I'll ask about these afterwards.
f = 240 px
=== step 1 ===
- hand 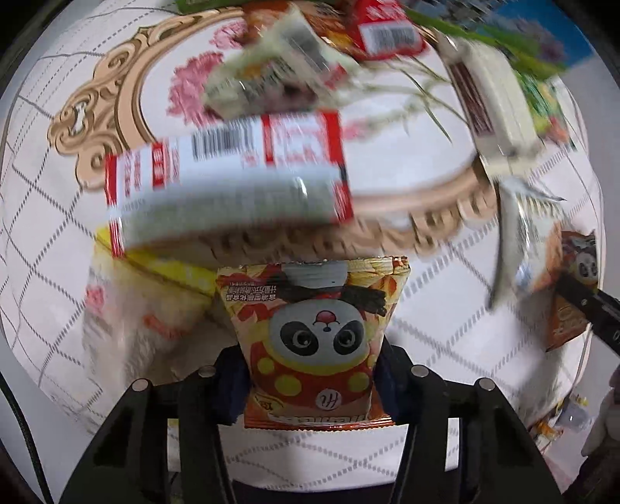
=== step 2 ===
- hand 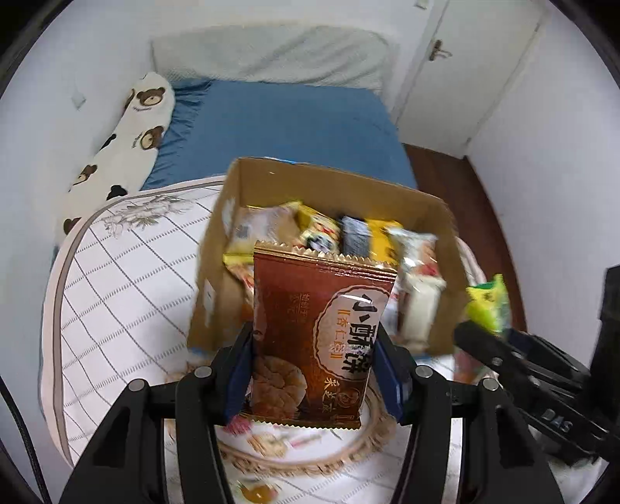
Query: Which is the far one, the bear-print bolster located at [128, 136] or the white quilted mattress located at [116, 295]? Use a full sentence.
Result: Of the bear-print bolster located at [128, 136] and the white quilted mattress located at [116, 295], the more remote from the camera is the bear-print bolster.
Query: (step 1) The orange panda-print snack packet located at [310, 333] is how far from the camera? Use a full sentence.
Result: Looking through the camera, the orange panda-print snack packet located at [310, 333] is about 3.1 inches away.
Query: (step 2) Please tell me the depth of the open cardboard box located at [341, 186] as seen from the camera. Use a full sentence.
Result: By my estimate, the open cardboard box located at [341, 186] is 13.2 inches from the camera.
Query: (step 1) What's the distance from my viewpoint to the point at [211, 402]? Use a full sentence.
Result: The point at [211, 402] lies at roughly 2.4 inches from the camera.
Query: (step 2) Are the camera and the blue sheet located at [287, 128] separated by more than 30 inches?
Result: yes
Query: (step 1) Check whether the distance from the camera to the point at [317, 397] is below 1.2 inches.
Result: no
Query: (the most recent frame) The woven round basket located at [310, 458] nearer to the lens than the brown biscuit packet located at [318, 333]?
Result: no
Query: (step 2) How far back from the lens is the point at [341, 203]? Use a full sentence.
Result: Looking through the camera, the point at [341, 203] is about 14.4 inches away.
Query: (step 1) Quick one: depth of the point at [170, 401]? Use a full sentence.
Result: The point at [170, 401] lies at roughly 2.4 inches from the camera.
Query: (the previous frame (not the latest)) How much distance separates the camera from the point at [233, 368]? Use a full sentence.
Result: Seen from the camera, the point at [233, 368] lies at a depth of 3.1 inches.
